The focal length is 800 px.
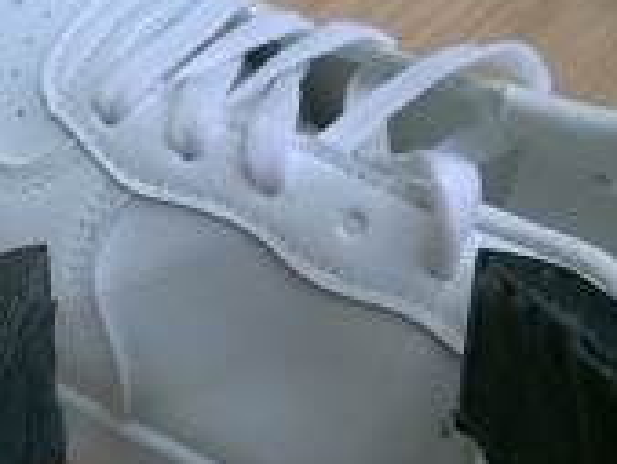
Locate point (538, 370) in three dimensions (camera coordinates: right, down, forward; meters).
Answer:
(0.025, 0.015, 0.091)

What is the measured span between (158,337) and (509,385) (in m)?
0.070

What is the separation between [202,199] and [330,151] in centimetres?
2.4

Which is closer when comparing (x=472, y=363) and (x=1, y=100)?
(x=472, y=363)

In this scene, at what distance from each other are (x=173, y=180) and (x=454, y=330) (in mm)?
55

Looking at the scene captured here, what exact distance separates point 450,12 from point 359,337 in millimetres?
237

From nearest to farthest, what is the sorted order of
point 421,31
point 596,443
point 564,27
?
point 596,443 < point 421,31 < point 564,27

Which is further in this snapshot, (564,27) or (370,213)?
(564,27)

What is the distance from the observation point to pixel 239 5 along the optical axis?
166mm

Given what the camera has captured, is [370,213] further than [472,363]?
Yes

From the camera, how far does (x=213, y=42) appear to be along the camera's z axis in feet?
0.525

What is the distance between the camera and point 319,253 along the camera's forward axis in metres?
0.137

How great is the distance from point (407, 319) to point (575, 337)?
49 millimetres

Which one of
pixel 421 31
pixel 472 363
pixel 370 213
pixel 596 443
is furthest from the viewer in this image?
pixel 421 31

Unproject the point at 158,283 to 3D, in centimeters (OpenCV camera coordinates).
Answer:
(-2.8, 0.9, 14.3)

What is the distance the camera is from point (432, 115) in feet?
0.524

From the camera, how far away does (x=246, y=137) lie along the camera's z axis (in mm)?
140

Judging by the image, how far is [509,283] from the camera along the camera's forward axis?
0.323 feet

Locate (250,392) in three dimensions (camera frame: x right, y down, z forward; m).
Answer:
(-0.011, 0.030, 0.146)

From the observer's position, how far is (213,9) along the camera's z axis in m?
0.163

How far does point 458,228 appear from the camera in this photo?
117 mm

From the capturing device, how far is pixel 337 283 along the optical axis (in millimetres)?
136

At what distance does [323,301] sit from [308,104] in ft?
0.148
